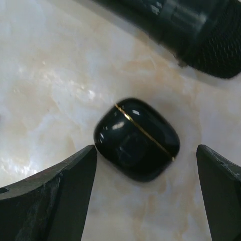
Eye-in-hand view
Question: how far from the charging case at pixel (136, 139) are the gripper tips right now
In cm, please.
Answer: 2.1cm

